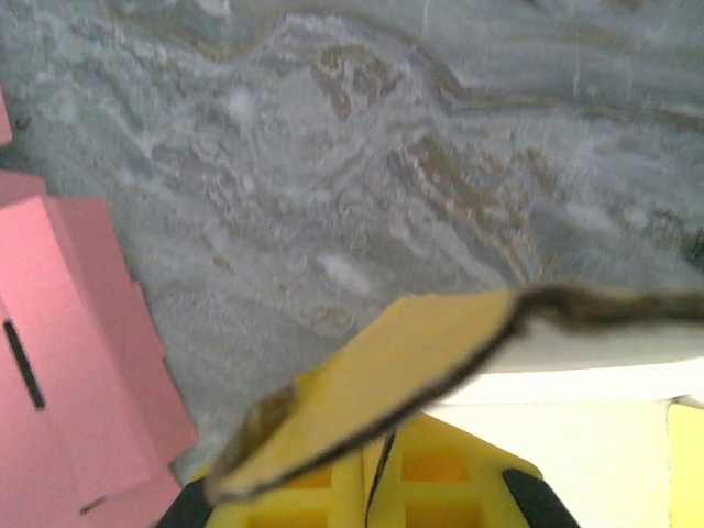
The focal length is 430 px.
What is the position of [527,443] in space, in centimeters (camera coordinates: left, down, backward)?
(-7.2, 7.6, -18.2)

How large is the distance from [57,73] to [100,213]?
9.3cm

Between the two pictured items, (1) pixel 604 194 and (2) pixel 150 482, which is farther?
(1) pixel 604 194

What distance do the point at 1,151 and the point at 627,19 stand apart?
1.293 feet

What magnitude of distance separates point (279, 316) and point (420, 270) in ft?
0.26

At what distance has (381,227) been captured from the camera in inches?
9.50

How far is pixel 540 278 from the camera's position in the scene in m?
0.25

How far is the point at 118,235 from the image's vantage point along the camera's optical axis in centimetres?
21.9

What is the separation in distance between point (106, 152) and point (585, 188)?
27.7cm

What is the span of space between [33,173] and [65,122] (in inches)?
1.23

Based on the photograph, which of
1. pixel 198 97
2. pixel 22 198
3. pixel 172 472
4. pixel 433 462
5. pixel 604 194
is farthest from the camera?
pixel 604 194

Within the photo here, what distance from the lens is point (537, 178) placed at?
0.860 feet

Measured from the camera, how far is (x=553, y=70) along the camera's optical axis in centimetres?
27.9

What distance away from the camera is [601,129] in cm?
27.6

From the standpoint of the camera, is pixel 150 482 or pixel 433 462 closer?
pixel 433 462

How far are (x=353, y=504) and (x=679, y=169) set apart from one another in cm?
32.2

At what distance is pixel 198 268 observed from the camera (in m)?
0.22

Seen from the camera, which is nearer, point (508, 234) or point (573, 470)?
point (573, 470)

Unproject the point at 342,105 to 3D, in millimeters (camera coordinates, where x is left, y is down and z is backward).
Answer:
(9, -93, -252)

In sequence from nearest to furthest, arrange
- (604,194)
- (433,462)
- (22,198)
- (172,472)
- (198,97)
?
(433,462) → (22,198) → (172,472) → (198,97) → (604,194)

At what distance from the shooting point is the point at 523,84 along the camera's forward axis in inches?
10.77

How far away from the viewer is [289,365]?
22.0cm

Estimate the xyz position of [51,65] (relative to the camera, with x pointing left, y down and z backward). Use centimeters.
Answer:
(16.5, -10.7, -23.0)
